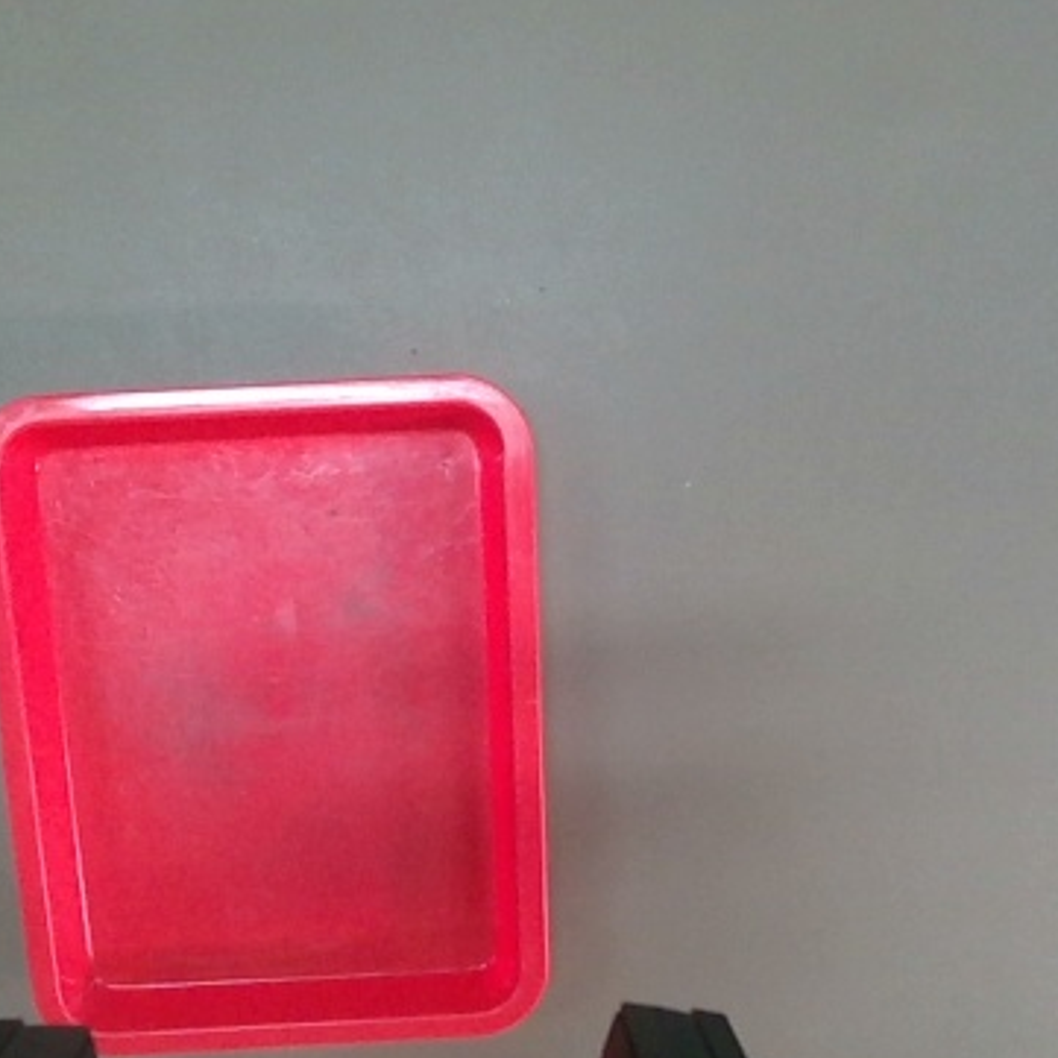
Operator: So how far away from us is the red tray in this picture?
Robot: 57.0 cm
Operator: How wide is the red tray, so I know how far to open the claw?
Robot: 26.3 cm
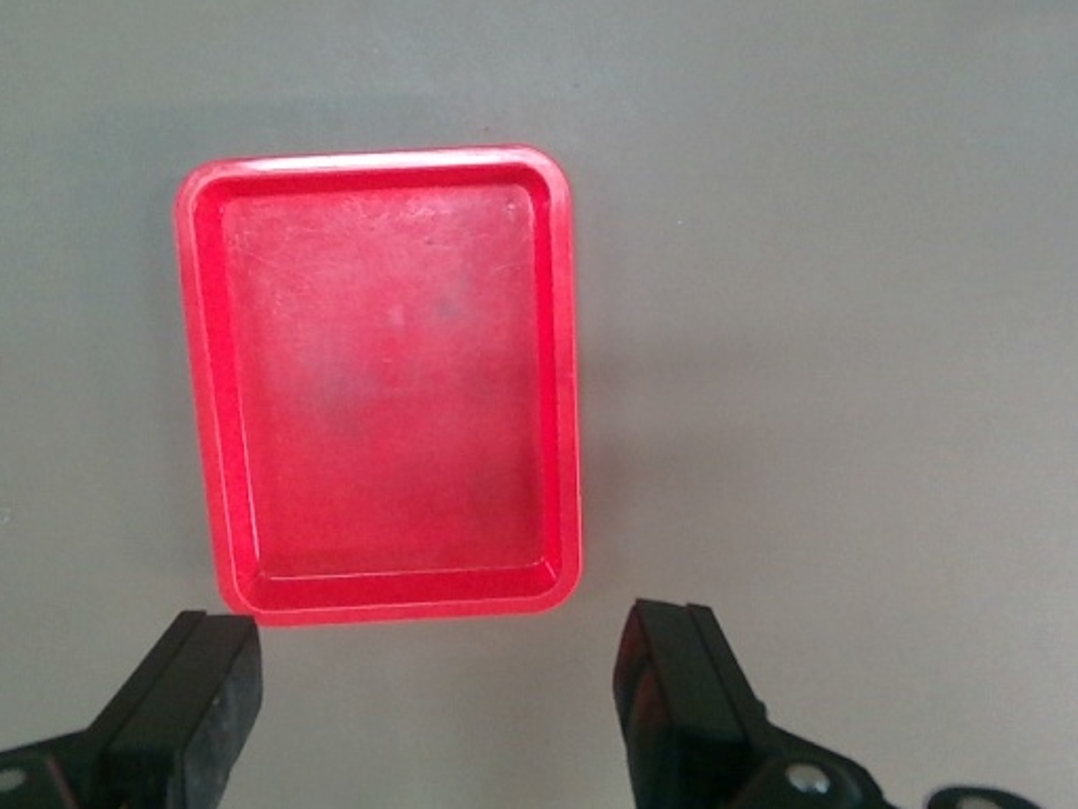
Operator: So how far away from us is the red tray in this picture?
Robot: 58.1 cm
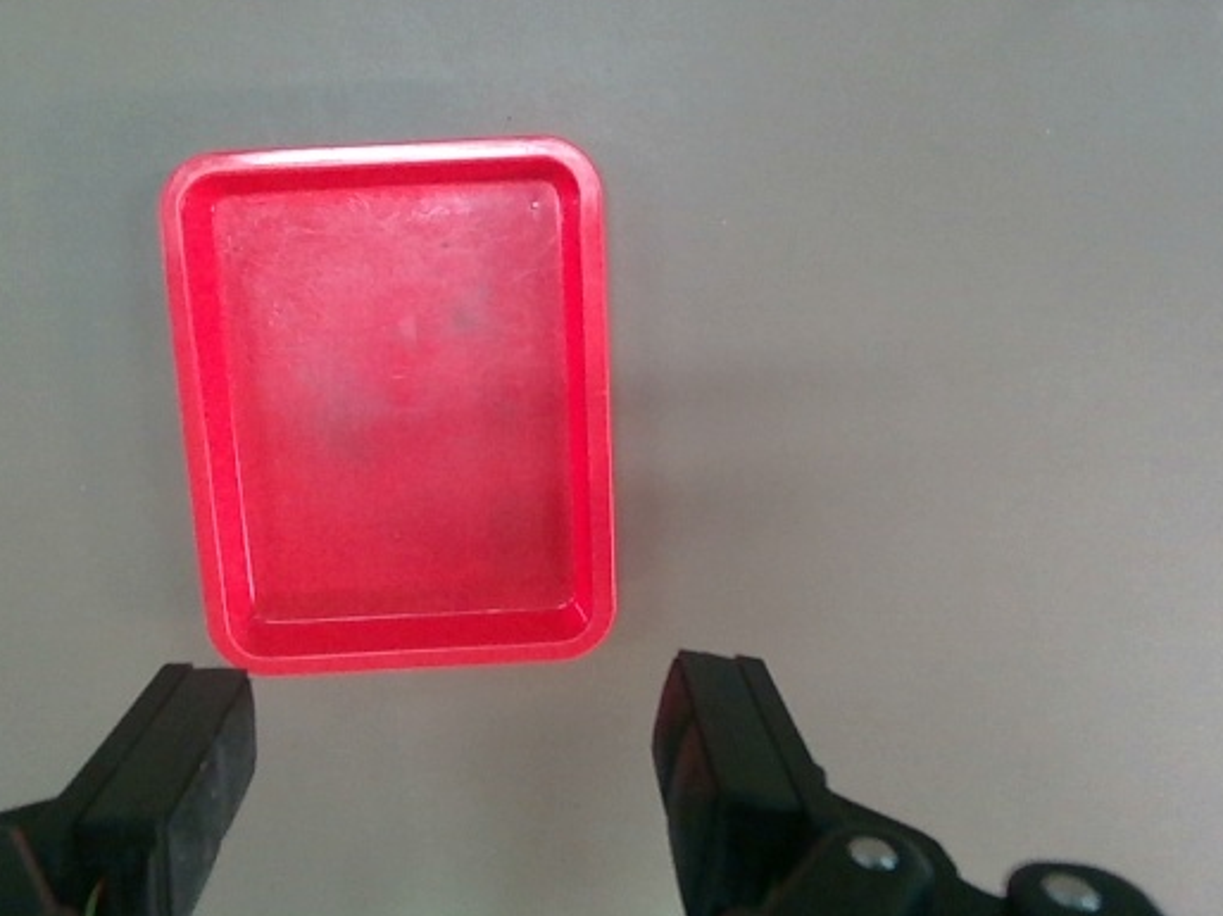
Operator: So how far away from us is the red tray in this picture?
Robot: 58.7 cm
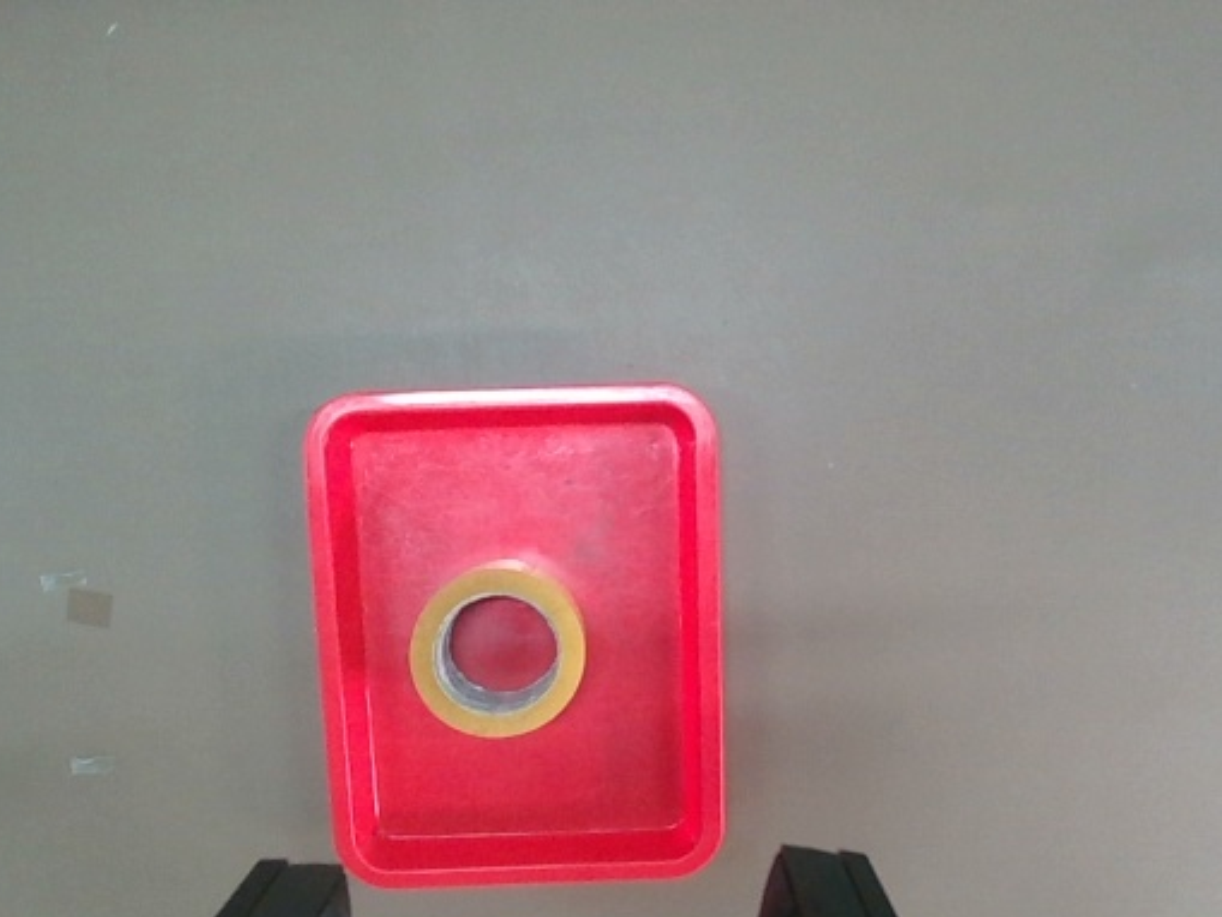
Operator: So how far away from us is the tape at (478, 709) in this picture?
Robot: 60.3 cm
